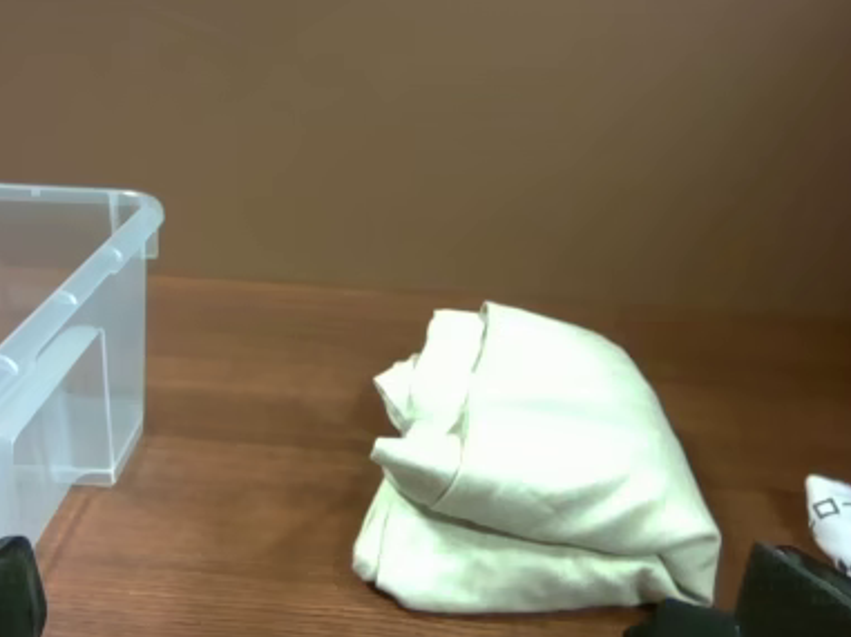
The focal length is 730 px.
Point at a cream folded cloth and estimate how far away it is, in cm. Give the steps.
Pixel: (539, 459)
Endpoints: (371, 458), (684, 458)
Apparent size = 684 - 371 = 313 px
Actual size ≈ 15.4 cm
Distance = focal length × actual size / apparent size = 730 × 15.4 / 313 = 35.9 cm
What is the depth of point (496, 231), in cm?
61.0
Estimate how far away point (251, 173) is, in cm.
58.8
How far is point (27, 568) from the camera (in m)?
0.090
